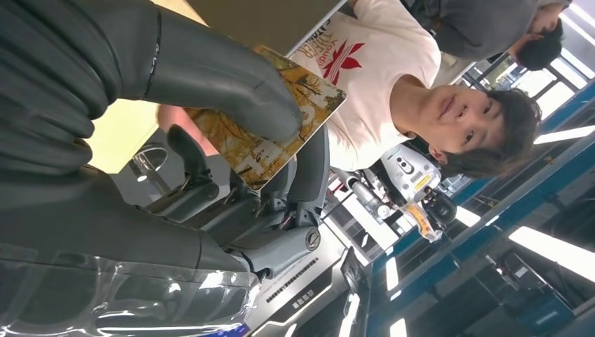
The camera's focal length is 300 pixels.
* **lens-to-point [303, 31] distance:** 27.5cm
